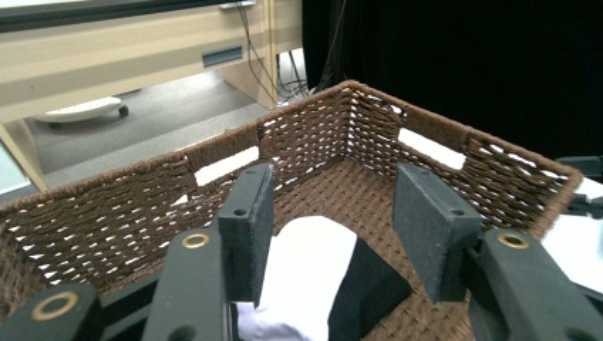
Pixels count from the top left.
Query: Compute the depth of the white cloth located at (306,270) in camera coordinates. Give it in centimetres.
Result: about 26.9 cm
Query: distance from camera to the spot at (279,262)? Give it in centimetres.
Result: about 26.5 cm
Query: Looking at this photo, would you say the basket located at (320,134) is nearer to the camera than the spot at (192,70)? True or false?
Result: true
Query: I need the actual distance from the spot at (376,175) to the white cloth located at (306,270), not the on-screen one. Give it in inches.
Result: about 8.1 in
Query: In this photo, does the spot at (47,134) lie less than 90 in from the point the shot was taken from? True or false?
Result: true
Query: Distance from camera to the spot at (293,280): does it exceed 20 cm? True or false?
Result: true
